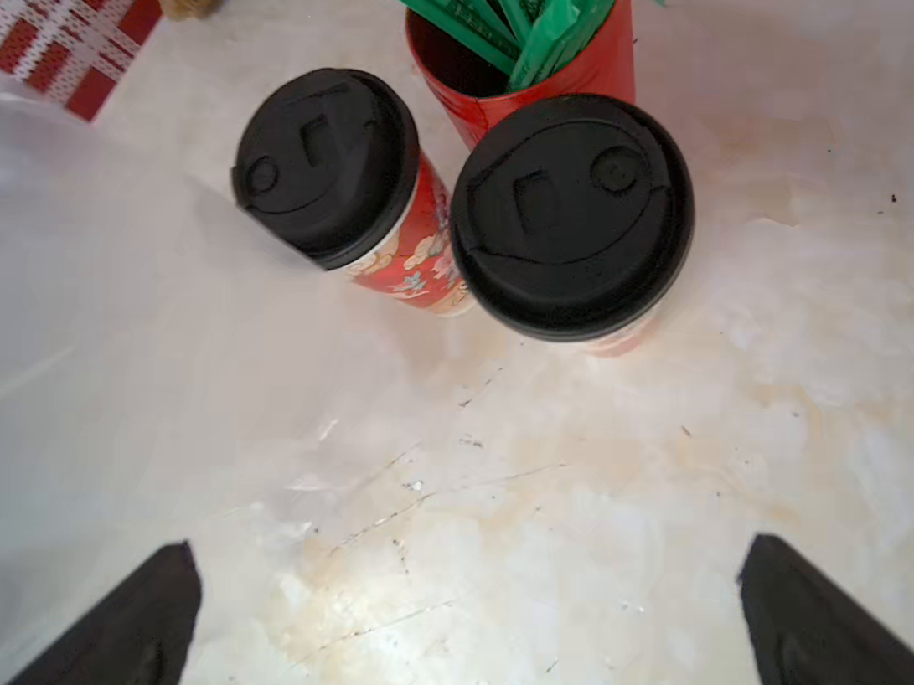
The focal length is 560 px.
fingertip offset to the red straw holder @ (600, 68): 63 mm right, 47 mm up and 207 mm forward.
